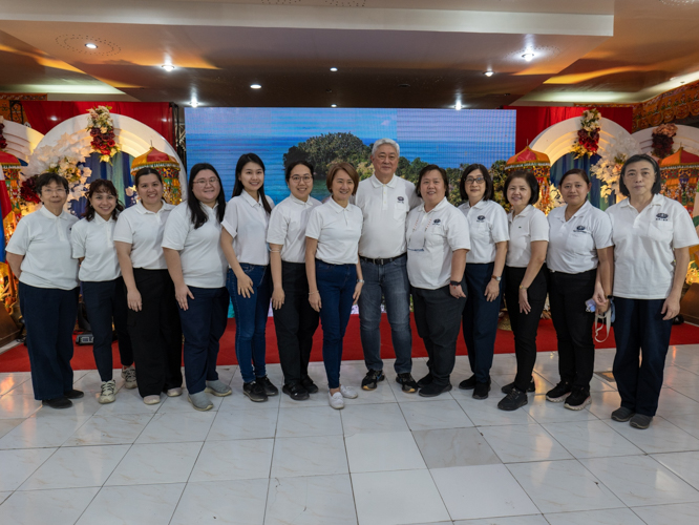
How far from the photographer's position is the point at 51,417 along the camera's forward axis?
2.88m

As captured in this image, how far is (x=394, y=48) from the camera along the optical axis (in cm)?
460

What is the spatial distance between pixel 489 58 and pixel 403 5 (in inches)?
52.9

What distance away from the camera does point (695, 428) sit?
2650 mm

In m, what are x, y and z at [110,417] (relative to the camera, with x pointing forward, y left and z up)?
(2.86, 1.55, -1.00)

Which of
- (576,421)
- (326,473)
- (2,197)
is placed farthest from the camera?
(2,197)

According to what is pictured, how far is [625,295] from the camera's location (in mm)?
2609

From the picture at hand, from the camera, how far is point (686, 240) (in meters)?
2.49

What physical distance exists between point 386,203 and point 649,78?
5.41 meters

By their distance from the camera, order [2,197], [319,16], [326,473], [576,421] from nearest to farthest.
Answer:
[326,473] < [576,421] < [319,16] < [2,197]

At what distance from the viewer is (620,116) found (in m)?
6.38

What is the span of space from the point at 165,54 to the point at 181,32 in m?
0.69

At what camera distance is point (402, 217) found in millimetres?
3033

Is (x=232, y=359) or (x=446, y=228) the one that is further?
(x=232, y=359)

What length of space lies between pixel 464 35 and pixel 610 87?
3687 mm

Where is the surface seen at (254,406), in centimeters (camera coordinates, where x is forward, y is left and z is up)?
(300, 65, -98)

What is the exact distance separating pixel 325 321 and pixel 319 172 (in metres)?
3.51

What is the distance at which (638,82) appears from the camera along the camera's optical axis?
631 centimetres

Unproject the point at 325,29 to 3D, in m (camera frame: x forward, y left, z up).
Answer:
(4.10, 0.22, 2.16)

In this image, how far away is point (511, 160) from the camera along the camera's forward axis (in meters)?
4.96

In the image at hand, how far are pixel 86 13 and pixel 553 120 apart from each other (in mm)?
5502

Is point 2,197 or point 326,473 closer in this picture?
point 326,473

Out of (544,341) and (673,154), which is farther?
(673,154)
